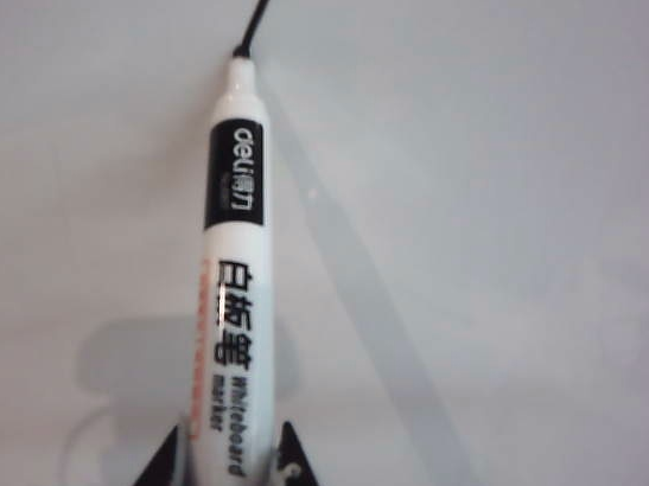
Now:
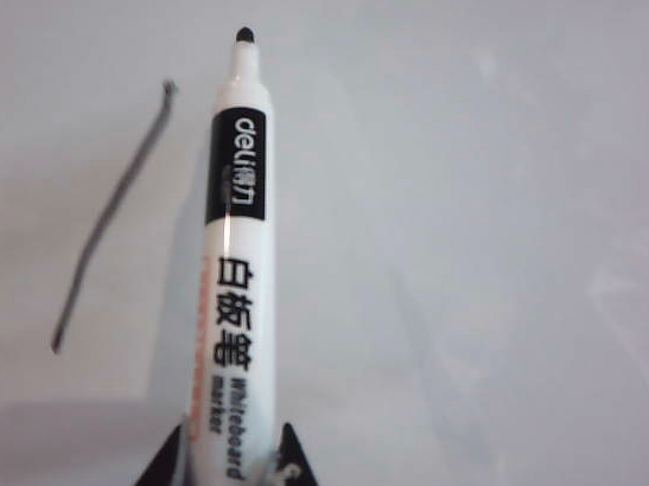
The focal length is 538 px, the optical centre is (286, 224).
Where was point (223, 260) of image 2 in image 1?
moved
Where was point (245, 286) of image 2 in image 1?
moved
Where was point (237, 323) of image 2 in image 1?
moved
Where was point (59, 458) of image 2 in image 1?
[181, 319]
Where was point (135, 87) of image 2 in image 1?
out of view
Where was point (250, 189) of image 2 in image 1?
moved
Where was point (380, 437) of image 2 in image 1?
out of view
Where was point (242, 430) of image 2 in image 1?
moved
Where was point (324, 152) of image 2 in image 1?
out of view
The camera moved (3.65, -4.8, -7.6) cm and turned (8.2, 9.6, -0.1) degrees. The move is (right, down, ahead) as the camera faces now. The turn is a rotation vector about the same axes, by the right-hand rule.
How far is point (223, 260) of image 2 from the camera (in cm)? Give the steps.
Same point in image 1: it moved, so can't triangulate
Depth by eye ≈ 10.3 cm
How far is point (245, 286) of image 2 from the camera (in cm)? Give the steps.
Same point in image 1: it moved, so can't triangulate
Depth by eye ≈ 10.1 cm
